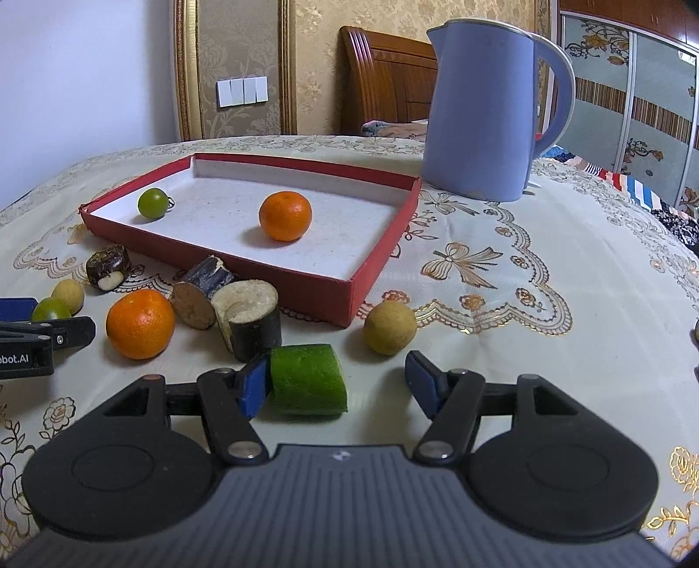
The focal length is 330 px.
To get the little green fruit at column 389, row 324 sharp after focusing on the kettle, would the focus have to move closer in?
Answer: yes
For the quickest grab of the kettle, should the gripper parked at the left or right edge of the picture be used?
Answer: right
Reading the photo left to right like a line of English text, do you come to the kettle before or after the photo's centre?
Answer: after
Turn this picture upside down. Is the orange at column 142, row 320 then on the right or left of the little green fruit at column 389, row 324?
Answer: right
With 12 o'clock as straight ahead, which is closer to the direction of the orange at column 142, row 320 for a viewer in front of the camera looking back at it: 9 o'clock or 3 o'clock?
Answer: 3 o'clock
